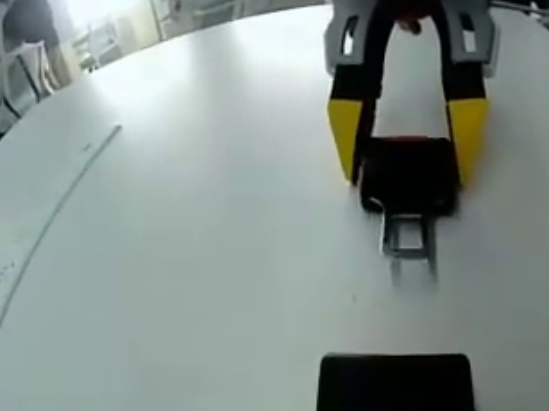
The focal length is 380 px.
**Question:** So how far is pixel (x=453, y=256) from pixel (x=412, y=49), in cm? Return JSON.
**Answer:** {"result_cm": 31.9}

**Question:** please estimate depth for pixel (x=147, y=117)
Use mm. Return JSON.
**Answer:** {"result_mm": 408}

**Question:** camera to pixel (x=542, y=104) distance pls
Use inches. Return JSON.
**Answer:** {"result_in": 10.5}

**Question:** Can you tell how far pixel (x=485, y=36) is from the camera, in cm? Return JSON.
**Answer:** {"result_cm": 17.4}

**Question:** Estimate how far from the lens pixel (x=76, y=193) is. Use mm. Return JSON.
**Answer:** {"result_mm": 328}

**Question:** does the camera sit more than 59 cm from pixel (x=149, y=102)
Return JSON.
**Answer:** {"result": false}

